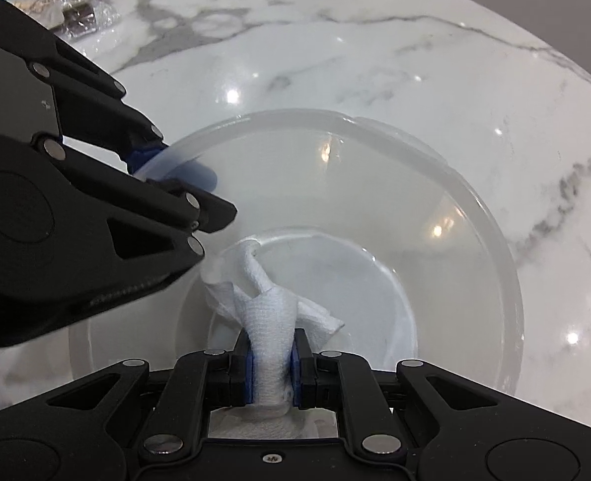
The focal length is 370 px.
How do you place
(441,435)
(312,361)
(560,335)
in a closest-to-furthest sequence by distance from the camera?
(441,435)
(312,361)
(560,335)

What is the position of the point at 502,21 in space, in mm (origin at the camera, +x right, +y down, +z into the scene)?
(236, -245, 317)

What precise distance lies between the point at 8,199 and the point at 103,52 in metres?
0.321

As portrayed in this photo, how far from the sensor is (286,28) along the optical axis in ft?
0.956

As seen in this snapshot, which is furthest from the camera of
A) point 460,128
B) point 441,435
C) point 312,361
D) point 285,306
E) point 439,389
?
point 460,128

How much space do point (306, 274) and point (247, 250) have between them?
0.055 metres

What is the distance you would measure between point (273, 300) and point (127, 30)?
33.2 cm

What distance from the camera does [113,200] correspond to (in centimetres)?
9.1

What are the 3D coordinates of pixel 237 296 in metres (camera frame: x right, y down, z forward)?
(-0.021, 0.021, 0.135)

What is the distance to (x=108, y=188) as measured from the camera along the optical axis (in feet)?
0.287

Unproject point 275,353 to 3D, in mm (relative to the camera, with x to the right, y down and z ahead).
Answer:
(-6, 35, 112)

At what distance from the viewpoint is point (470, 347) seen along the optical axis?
0.180 m

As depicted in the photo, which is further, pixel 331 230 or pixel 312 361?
pixel 331 230

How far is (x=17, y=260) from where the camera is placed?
0.049 meters

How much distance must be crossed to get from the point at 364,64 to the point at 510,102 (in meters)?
0.128

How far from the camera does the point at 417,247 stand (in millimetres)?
204

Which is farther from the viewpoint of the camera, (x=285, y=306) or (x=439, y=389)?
(x=285, y=306)

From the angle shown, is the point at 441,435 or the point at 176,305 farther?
the point at 176,305

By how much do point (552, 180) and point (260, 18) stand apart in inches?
11.11

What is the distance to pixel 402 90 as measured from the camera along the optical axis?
25.7 centimetres

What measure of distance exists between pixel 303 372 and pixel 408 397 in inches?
1.24

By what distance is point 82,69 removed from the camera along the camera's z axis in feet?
0.368

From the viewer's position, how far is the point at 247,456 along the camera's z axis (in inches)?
2.10
